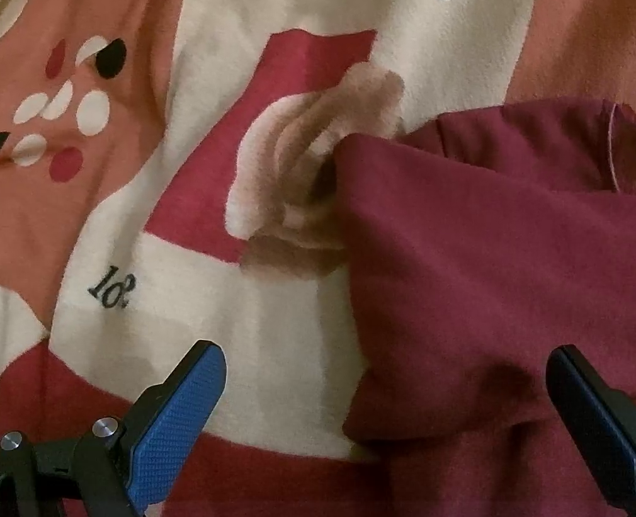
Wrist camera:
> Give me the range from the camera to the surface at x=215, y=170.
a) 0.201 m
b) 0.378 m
a
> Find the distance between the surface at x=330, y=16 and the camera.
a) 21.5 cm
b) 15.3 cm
a
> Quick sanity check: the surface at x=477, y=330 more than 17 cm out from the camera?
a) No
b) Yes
a
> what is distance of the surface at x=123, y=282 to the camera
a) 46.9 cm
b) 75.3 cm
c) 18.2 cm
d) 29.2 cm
c
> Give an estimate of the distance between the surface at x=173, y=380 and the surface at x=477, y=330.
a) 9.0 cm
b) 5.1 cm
a
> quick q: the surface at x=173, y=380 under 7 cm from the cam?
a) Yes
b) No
b
